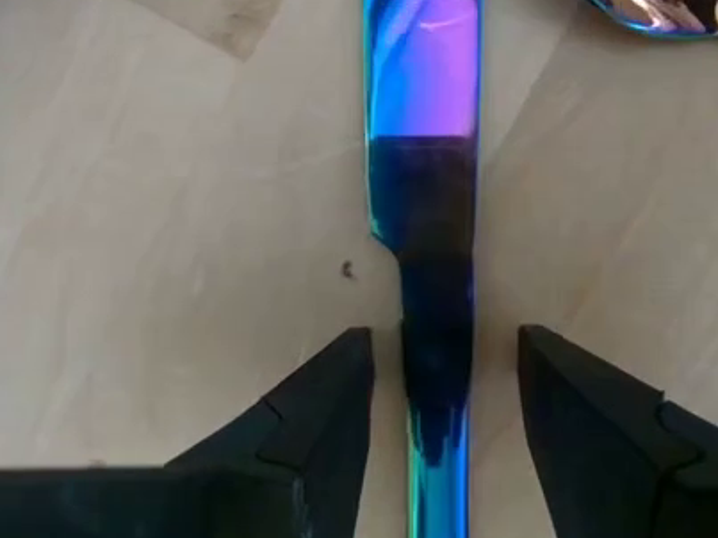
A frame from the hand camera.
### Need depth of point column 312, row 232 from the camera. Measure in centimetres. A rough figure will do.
Somewhere near 11 centimetres.

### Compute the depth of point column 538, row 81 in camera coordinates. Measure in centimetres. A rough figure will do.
10 centimetres, roughly.

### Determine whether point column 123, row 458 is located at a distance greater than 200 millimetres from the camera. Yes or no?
no

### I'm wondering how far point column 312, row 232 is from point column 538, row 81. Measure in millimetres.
They're about 49 millimetres apart.

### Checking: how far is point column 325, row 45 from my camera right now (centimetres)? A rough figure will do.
Looks like 10 centimetres.

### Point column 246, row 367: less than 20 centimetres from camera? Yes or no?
yes

